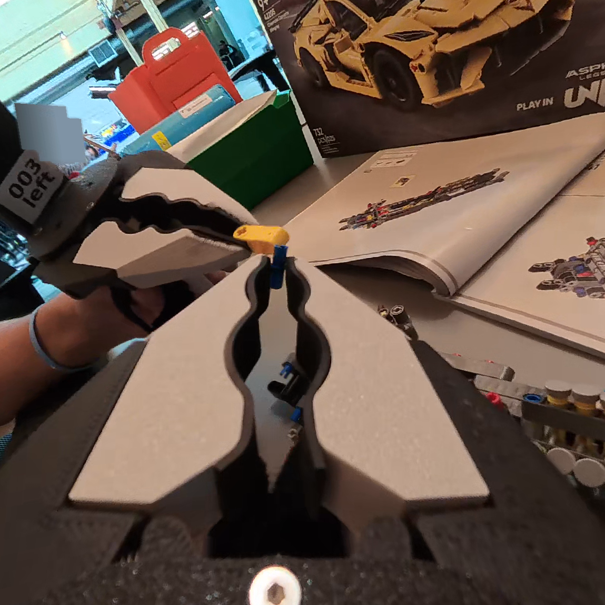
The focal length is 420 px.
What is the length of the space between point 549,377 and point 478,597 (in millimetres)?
175

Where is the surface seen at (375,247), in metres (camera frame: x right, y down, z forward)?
(0.052, -0.040, 0.313)

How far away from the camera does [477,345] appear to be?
0.761ft

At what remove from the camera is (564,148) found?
0.308m

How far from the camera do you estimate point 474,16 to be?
354 millimetres

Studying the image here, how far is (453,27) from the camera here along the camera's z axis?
1.214 feet

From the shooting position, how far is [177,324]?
3.92 inches

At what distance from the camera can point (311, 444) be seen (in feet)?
0.237

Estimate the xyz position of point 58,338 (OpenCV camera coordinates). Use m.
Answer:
(-0.200, 0.030, 0.337)

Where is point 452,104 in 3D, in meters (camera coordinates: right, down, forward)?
(0.143, -0.191, 0.418)

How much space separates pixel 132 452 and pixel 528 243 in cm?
26.5

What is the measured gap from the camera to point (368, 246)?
327 mm

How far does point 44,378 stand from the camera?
383mm

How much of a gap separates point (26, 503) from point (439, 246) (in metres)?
0.247

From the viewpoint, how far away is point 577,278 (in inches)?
8.99
